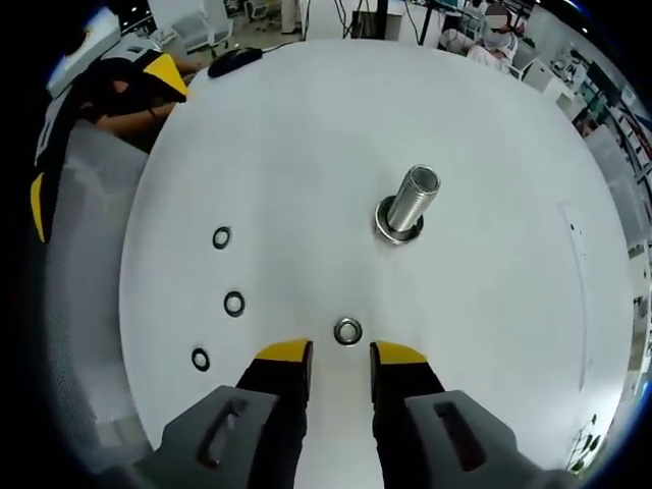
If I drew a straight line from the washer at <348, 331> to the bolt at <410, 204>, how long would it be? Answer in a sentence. The washer at <348, 331> and the bolt at <410, 204> are 9 centimeters apart.
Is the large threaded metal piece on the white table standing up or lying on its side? It is standing upright.
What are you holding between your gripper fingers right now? Nothing; my fingers are open and empty, with a small metal ring just ahead of them.
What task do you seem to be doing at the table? I seem to be picking up small metal and black rings, perhaps to fit them onto the bolt.
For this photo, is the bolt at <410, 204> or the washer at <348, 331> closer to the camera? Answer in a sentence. Comparing how far the bolt at <410, 204> and the washer at <348, 331> are from the camera, the nearer is the bolt.
